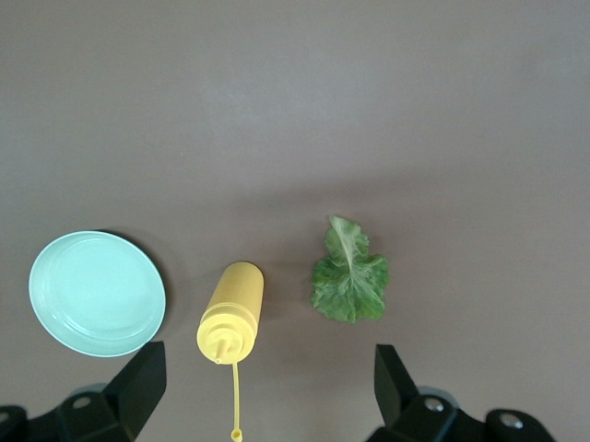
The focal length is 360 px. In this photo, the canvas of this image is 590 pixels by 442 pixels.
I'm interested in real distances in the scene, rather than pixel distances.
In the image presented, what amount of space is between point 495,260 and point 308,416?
1.290 ft

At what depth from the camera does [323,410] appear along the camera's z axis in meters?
0.592

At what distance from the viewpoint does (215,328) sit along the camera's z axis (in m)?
0.367

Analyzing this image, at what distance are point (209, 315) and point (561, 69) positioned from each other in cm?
54.4

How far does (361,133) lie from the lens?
1.603 ft

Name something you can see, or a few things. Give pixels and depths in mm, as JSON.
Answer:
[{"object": "lettuce", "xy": [349, 277], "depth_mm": 519}]

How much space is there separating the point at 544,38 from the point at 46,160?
693mm

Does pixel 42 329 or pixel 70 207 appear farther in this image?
pixel 42 329

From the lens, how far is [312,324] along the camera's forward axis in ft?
1.825

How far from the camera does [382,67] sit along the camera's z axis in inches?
18.45

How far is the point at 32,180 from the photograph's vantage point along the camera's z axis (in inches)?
19.84

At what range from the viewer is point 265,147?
49.3 cm

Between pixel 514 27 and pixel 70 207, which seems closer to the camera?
pixel 514 27

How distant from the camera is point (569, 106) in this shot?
0.480 m

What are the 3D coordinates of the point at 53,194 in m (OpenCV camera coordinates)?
(-0.350, -0.040, 0.508)

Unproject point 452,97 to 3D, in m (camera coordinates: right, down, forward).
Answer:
(0.208, -0.169, 0.477)

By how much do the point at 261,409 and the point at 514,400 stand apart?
422 mm

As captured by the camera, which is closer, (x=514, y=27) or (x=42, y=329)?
(x=514, y=27)
